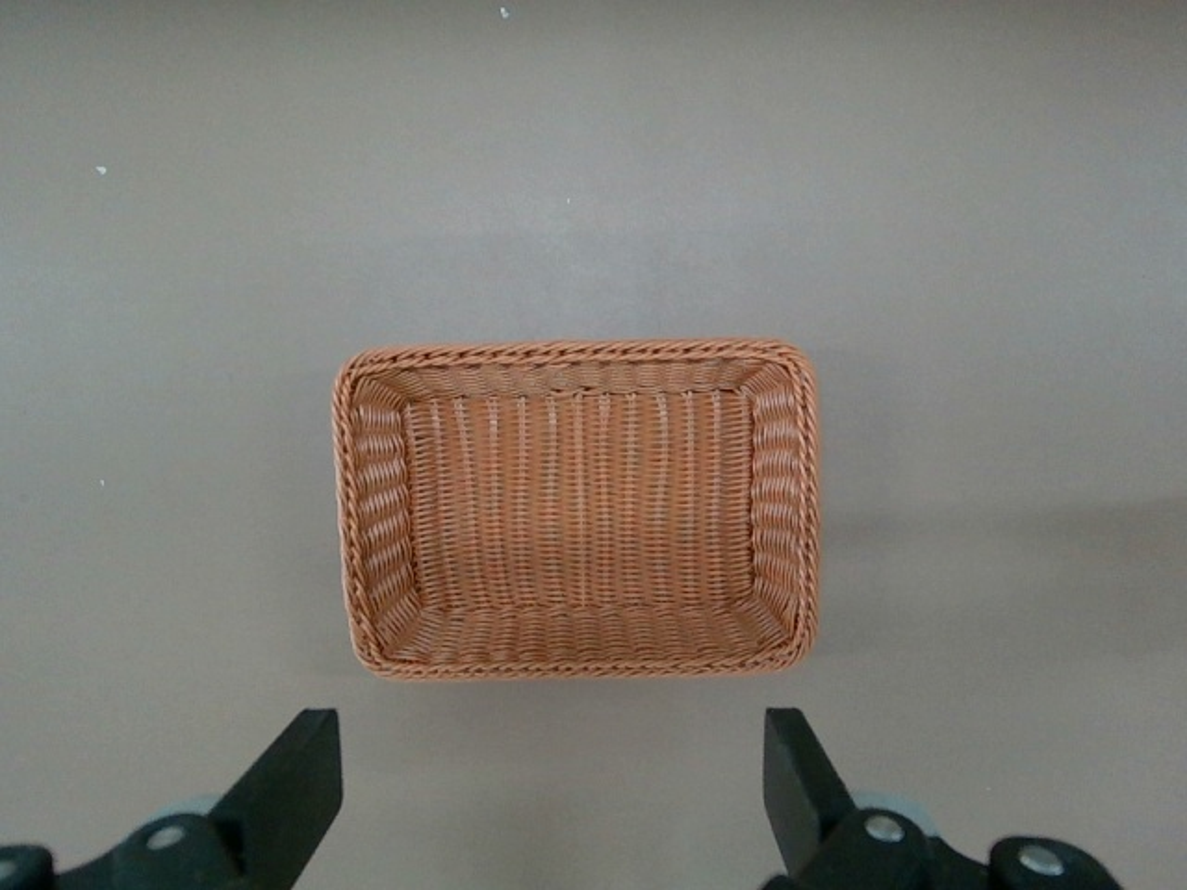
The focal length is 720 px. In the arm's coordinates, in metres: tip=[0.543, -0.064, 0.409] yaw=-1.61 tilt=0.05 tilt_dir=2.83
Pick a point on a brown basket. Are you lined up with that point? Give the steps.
Brown basket: at (562, 508)
Going straight down, the gripper lands at: (593, 463)
Gap right in the image ≈ -0.025 m
Gap up in the image ≈ -0.036 m
Image right, in the arm's axes = (cos(yaw), sin(yaw)) = (cos(-1.61), sin(-1.61)) = (-0.039, -0.999)
Image up, in the arm's axes = (-sin(yaw), cos(yaw)) = (0.999, -0.039)
Move = gap right × image right + gap up × image up = -0.025 × (-0.039, -0.999) + (-0.036) × (0.999, -0.039) = (-0.035, 0.026) m
New position = tip + move = (0.543, -0.064) + (-0.035, 0.026) = (0.508, -0.038) m
Length of the move = √((-0.035)² + 0.026²) = 0.044 m
Lined up (within 0.02 m)? 0.044 ≥ 0.02, so no
